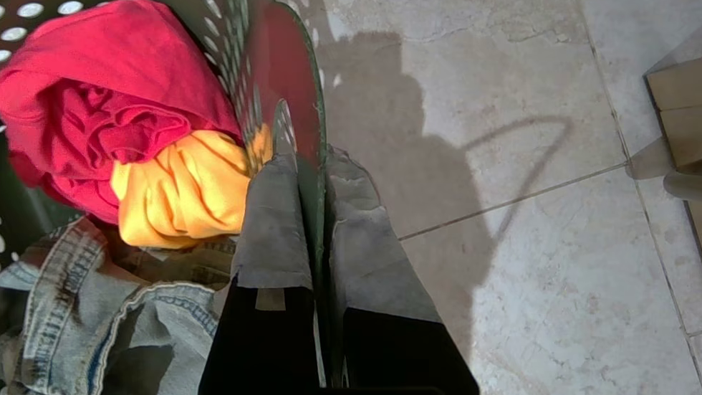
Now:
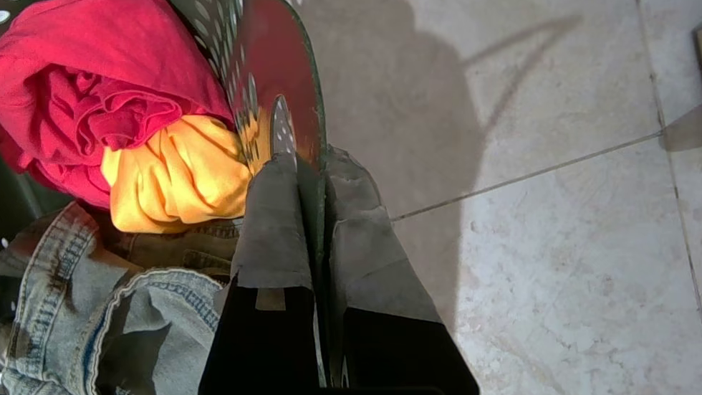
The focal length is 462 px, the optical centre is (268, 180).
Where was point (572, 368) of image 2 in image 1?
[567, 385]
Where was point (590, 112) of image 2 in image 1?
[562, 145]
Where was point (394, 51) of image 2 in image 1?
[386, 95]
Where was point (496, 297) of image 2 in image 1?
[489, 315]
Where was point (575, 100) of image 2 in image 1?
[547, 135]
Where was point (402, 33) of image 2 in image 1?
[392, 79]
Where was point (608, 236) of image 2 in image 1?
[589, 257]
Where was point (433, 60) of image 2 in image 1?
[420, 102]
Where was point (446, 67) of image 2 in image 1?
[432, 108]
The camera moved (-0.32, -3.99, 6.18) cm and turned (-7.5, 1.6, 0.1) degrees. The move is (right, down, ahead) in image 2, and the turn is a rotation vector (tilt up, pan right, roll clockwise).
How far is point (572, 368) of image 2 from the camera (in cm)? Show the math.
Same point in image 1: (567, 385)
Lens distortion: too large to triangulate
Estimated depth ~ 49.0 cm
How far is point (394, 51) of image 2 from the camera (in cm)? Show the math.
Same point in image 1: (386, 95)
Lens distortion: small
With the camera's turn undone = (386, 95) rotated by (7.5, -1.6, -0.1) degrees = (376, 31)
Parallax in y = 31 - 51 = -20 px
Pixels from centre = 31 - 180 = -149 px
Depth = (focal length * move down - pixels from centre * move ahead) / parallax = (462 * (-3.99) - (-149) * 6.18) / (-20) = (-1843.38 - (-920.82)) / (-20) = -922.56 / (-20) = 46.1 cm
